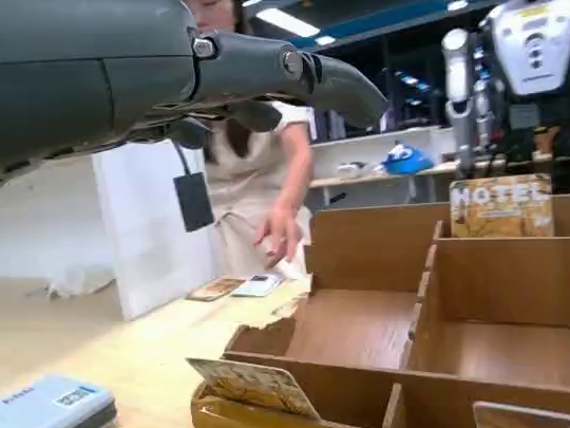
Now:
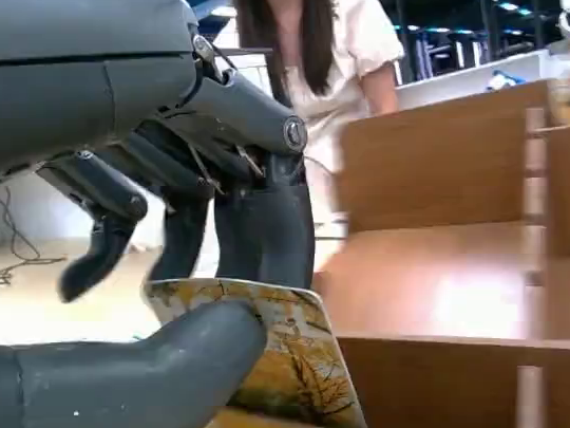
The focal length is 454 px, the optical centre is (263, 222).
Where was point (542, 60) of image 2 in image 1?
[433, 135]
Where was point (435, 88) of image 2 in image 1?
[344, 149]
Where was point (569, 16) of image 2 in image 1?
[454, 104]
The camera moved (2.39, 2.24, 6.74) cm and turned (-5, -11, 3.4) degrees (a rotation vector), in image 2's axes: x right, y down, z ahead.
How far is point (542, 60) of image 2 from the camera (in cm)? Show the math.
In image 1: (433, 135)
Lens distortion: small
With the camera's turn undone = (433, 135) rotated by (5, 11, -3.4) degrees = (539, 68)
Shift in y = 68 − 60 = 8 px, too small to triangulate
Estimated depth ≈ 212.0 cm
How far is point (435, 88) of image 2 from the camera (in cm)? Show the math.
In image 1: (344, 149)
Lens distortion: small
With the camera's turn undone = (344, 149) rotated by (5, 11, -3.4) degrees = (435, 95)
Shift in y = 95 − 88 = 7 px, too small to triangulate
Estimated depth ≈ 240.3 cm
